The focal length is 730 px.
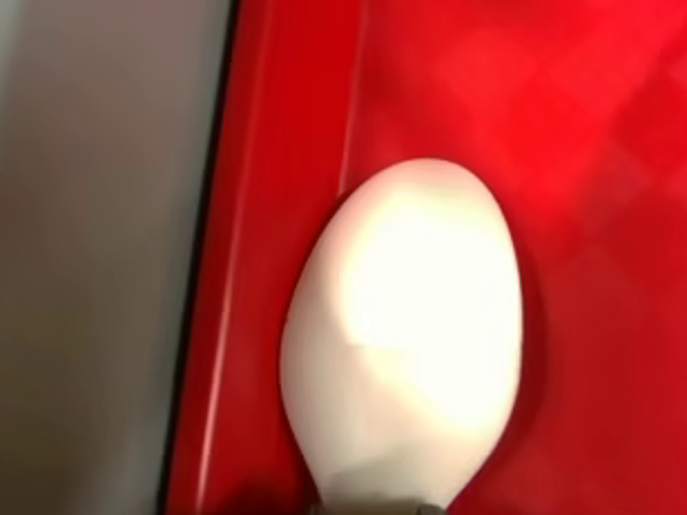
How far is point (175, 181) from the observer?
0.327 ft

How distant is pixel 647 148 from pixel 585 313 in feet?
0.087

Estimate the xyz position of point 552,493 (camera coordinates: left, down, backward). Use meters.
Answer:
(-0.029, 0.033, -0.097)

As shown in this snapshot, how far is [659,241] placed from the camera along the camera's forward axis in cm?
10.2

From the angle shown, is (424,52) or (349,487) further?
(424,52)

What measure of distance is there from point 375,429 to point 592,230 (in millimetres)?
43

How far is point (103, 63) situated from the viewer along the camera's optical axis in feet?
0.289

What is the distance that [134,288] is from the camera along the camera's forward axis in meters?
0.092

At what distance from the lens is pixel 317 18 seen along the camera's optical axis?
0.114 meters

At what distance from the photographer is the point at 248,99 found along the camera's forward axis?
104mm

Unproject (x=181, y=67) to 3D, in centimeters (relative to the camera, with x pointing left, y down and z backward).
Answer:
(2.2, -2.6, -10.2)

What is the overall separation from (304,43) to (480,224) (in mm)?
39

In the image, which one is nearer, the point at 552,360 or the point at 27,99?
the point at 27,99

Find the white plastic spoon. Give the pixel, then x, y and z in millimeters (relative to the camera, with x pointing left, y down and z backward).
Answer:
(404, 331), at (-8, 10, -95)

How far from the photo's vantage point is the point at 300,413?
99 mm

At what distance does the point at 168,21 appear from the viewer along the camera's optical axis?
3.90 inches

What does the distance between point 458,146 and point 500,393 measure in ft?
0.130

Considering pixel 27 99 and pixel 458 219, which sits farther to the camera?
pixel 458 219
